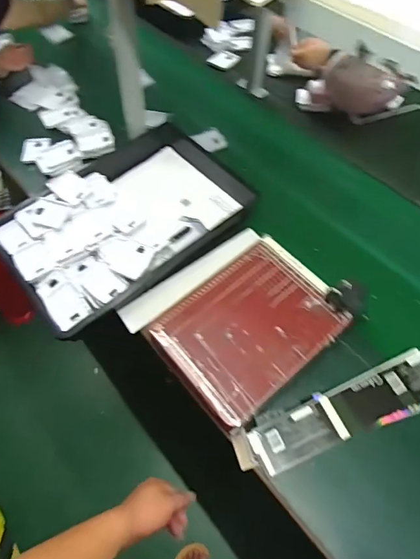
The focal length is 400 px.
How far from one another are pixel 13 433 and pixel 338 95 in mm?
1567

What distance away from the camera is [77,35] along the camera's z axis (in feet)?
4.52

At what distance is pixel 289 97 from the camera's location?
1.37 m

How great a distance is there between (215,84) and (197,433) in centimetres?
123.4

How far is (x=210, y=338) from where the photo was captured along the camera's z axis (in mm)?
804

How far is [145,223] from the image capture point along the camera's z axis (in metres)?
0.93

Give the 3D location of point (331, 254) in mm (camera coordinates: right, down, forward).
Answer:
(280, -61, 959)

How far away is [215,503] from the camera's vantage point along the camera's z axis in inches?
55.20

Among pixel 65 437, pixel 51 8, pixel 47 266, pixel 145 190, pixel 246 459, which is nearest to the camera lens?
pixel 246 459

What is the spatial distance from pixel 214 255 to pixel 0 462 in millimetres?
1064

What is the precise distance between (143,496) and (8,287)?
1.29 meters

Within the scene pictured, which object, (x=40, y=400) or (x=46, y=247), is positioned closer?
(x=46, y=247)

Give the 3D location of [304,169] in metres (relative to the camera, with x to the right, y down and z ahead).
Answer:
(0.255, -0.301, 1.107)

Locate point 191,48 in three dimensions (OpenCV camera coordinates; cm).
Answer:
(-6.3, -80.0, 134.8)

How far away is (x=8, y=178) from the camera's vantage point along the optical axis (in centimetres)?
119.7

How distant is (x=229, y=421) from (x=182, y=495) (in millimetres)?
142

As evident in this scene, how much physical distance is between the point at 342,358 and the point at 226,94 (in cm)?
96.6

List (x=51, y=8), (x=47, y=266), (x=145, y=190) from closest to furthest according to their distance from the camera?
(x=47, y=266) < (x=145, y=190) < (x=51, y=8)

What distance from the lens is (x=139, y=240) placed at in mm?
909

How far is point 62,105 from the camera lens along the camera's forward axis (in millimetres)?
1163

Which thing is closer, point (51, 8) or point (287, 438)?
point (287, 438)

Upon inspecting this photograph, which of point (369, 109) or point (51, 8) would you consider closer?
point (369, 109)

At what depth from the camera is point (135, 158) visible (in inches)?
41.29
